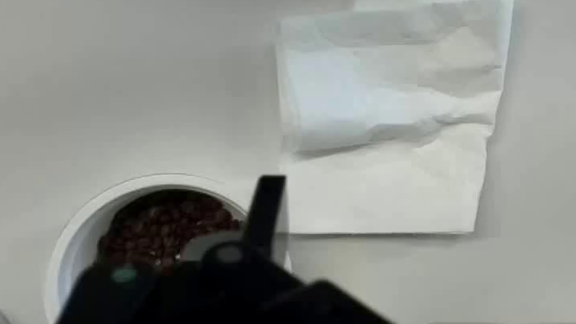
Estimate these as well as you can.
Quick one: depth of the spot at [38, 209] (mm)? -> about 426mm
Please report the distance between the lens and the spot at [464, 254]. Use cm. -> about 45.8cm
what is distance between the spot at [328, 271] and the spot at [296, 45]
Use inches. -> about 6.8in
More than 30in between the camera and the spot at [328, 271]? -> no
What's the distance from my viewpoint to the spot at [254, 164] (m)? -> about 0.430m
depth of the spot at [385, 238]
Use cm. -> about 45.0cm
